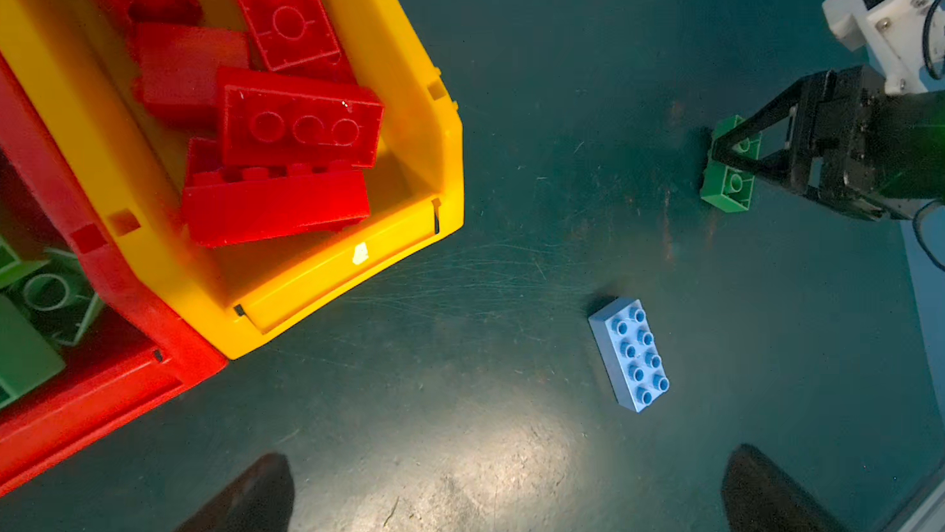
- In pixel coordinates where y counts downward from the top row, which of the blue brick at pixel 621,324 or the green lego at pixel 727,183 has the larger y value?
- The blue brick
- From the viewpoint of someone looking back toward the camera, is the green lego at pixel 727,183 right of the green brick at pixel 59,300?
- No
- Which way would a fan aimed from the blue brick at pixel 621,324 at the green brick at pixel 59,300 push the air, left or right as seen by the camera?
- Left
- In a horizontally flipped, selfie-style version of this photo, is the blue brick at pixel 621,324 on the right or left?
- Left
